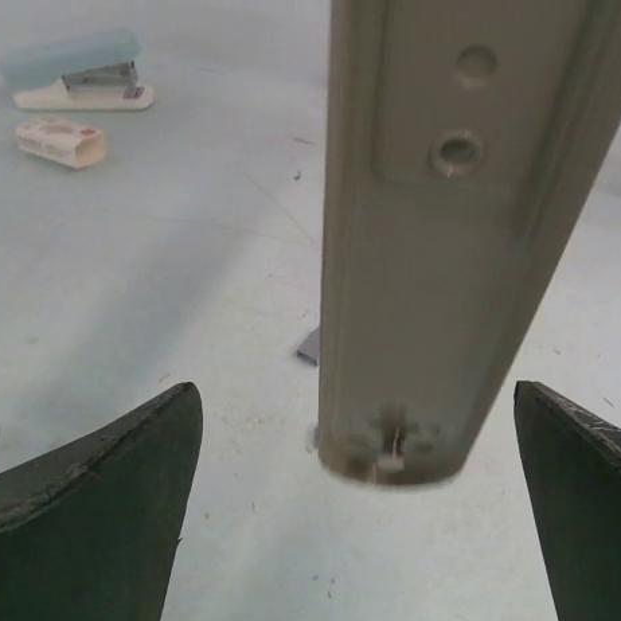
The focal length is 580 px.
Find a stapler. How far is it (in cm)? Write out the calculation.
Position in the image: (66, 74)
Opposite edges: (13, 93), (134, 67)
Size in the image = sqrt((134 - 13)^2 + (93 - 67)^2) = 124 px
True size: about 9.5 cm
Distance from the camera = focal length * true size / size in the image = 580 * 9.5 / 124 = 44.4 cm
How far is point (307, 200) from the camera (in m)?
0.395
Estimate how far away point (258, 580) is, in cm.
23.0
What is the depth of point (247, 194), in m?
0.396
